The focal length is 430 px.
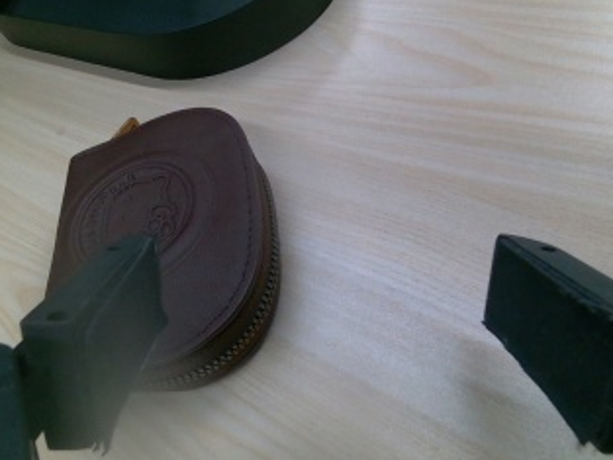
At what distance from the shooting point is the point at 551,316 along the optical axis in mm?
80

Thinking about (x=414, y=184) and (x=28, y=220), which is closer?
(x=414, y=184)

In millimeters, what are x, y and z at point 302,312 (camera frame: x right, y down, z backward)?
(-1, 29, -150)

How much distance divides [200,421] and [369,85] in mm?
154

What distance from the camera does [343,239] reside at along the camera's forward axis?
0.524ft

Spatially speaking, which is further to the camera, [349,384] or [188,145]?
[188,145]

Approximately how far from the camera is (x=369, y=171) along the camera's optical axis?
172mm

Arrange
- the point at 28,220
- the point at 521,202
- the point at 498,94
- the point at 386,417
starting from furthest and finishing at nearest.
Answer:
the point at 28,220 → the point at 498,94 → the point at 521,202 → the point at 386,417

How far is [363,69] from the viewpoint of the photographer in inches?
7.90

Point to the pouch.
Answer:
(187, 218)

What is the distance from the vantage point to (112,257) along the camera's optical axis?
0.081 m

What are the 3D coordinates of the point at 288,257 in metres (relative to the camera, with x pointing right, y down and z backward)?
(-0.007, 0.010, -0.162)

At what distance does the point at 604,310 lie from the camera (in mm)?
68

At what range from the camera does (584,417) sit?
0.073m

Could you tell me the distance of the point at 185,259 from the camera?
13.8cm

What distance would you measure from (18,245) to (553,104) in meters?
0.242

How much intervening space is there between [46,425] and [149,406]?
88 mm
